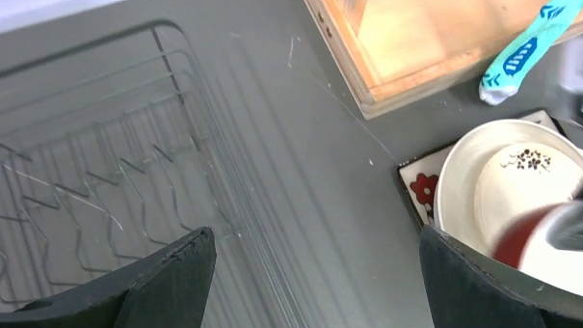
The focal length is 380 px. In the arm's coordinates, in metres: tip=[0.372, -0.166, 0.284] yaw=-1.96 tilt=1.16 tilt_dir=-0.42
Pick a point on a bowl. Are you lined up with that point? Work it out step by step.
Bowl: at (474, 185)
Spot straight below the gripper: (300, 274)
Gap right in the image ≈ 0.175 m
Gap up in the image ≈ 0.087 m
Image right, in the arm's axes = (cos(yaw), sin(yaw)) = (cos(-1.96), sin(-1.96)) = (-0.379, -0.925)
Image up, in the arm's axes = (-sin(yaw), cos(yaw)) = (0.925, -0.379)
Move = gap right · image right + gap up · image up = 0.175 · (-0.379, -0.925) + 0.087 · (0.925, -0.379) = (0.014, -0.195) m
New position = tip + move = (0.372, -0.166) + (0.014, -0.195) = (0.386, -0.361) m
Length of the move = √(0.014² + (-0.195)²) = 0.196 m
Lined up (within 0.02 m)? 0.196 ≥ 0.02, so no
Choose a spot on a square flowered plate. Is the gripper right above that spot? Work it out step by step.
Square flowered plate: at (418, 174)
Spot straight below the gripper: (300, 274)
Gap right in the image ≈ 0.130 m
Gap up in the image ≈ 0.110 m
Image right, in the arm's axes = (cos(yaw), sin(yaw)) = (cos(-1.96), sin(-1.96)) = (-0.379, -0.925)
Image up, in the arm's axes = (-sin(yaw), cos(yaw)) = (0.925, -0.379)
Move = gap right · image right + gap up · image up = 0.130 · (-0.379, -0.925) + 0.110 · (0.925, -0.379) = (0.052, -0.162) m
New position = tip + move = (0.372, -0.166) + (0.052, -0.162) = (0.424, -0.328) m
Length of the move = √(0.052² + (-0.162)²) = 0.170 m
Lined up (within 0.02 m)? 0.170 ≥ 0.02, so no
